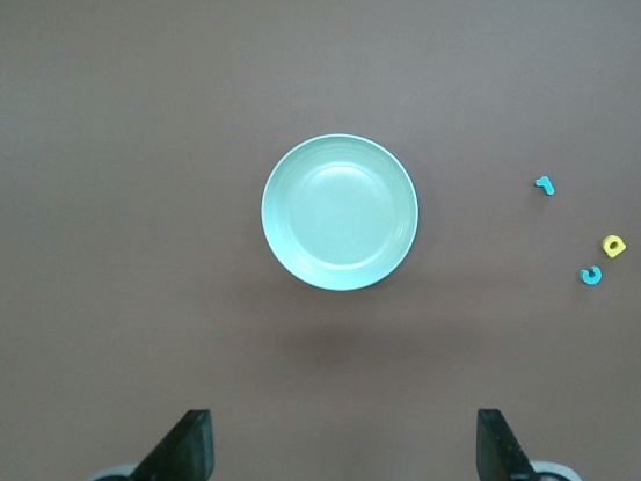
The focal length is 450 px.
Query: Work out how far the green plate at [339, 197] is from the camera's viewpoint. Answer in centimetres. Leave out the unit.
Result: 58.4
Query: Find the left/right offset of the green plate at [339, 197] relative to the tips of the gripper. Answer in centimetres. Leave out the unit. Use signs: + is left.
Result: 3.7
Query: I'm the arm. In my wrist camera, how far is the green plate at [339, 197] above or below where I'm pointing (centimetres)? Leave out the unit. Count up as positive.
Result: 9.2
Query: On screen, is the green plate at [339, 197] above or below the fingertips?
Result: above
